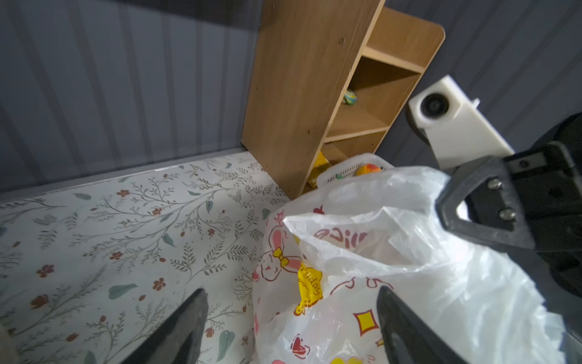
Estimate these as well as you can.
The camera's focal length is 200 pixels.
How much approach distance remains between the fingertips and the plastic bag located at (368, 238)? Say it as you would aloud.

five centimetres

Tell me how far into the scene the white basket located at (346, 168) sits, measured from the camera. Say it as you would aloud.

forty-nine centimetres

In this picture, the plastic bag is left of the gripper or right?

right

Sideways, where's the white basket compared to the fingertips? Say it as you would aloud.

fourteen centimetres to the right

